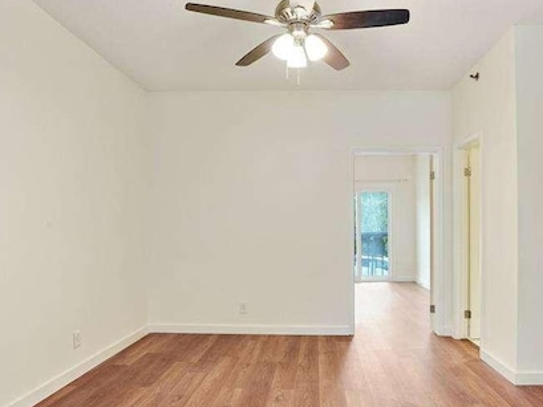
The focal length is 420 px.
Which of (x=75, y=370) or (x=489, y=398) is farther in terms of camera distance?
(x=75, y=370)

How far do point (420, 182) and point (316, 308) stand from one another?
501 cm

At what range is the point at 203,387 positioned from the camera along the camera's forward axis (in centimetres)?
303

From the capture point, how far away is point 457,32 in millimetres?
3151

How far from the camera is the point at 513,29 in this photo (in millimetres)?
3054

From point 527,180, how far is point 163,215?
3578mm

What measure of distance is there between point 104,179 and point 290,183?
6.04 feet

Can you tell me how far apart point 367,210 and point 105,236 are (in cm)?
624

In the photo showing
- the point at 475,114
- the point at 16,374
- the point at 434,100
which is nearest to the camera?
the point at 16,374

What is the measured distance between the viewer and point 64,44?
130 inches

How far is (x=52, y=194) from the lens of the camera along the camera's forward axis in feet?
10.3

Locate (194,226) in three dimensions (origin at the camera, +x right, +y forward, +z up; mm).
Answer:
(-838, 4712, -257)

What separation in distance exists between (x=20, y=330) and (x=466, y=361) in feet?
11.2

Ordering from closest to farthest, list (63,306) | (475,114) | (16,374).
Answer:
(16,374), (63,306), (475,114)

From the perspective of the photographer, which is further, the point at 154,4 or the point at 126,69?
the point at 126,69

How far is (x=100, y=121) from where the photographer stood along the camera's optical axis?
3845mm

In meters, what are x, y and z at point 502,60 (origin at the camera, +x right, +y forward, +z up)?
(1.84, 3.23, 1.14)

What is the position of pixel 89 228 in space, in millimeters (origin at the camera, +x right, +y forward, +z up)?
(-1498, 3613, -217)

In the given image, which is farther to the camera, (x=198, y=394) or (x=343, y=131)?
(x=343, y=131)

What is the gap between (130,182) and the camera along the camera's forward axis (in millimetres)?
4403

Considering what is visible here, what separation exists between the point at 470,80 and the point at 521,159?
1.24 metres

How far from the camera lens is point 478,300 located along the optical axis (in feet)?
13.7

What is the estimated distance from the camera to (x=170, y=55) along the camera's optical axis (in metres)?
3.77
